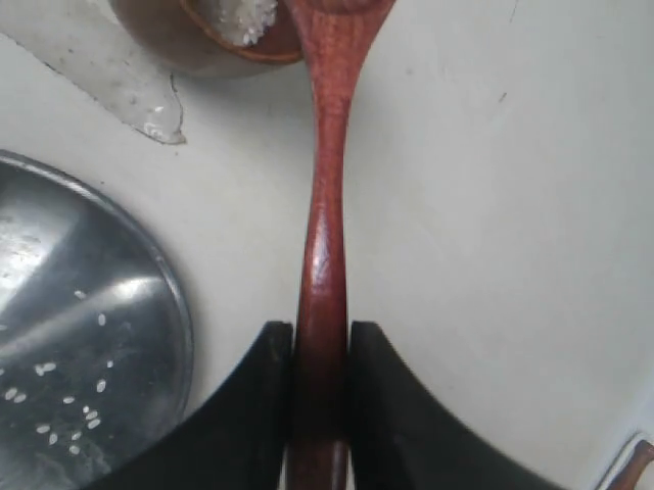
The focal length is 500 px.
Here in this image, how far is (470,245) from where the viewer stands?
35.0 centimetres

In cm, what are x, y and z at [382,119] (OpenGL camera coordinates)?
(3.2, 5.8, -28.1)

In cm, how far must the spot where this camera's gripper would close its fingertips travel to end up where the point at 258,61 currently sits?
8.9

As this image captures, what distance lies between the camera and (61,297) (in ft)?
0.69

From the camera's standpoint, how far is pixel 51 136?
0.20 meters

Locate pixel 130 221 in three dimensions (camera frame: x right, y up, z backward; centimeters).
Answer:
(-7.9, 0.1, -20.5)

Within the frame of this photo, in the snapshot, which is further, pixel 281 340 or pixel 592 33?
pixel 592 33

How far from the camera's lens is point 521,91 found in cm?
33.8

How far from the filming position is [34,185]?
0.19 m

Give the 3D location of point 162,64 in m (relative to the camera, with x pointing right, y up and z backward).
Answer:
(-0.067, 0.066, -0.211)

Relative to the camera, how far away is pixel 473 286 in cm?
36.4

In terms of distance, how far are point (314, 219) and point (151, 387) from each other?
16.9cm

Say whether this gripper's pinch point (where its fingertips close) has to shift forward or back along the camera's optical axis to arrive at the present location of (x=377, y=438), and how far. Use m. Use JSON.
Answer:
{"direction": "back", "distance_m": 0.044}

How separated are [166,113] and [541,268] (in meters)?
0.32

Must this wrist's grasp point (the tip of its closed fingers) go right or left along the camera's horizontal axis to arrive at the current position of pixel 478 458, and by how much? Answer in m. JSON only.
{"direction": "right", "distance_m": 0.021}

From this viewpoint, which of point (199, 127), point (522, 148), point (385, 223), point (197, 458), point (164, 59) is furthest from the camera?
point (522, 148)

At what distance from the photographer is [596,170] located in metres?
0.41

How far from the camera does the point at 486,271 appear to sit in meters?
0.37

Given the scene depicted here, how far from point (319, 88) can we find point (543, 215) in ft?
1.04

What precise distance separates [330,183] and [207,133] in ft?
0.43

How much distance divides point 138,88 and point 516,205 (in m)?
0.27

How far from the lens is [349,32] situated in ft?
0.41

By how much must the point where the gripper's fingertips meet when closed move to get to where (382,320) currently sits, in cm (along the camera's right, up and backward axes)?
(3.7, -2.9, -20.2)

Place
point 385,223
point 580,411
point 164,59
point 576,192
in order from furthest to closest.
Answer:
point 580,411 > point 576,192 > point 385,223 > point 164,59

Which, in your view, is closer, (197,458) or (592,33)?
(197,458)

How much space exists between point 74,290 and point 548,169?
0.32 metres

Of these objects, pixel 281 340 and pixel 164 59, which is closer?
pixel 281 340
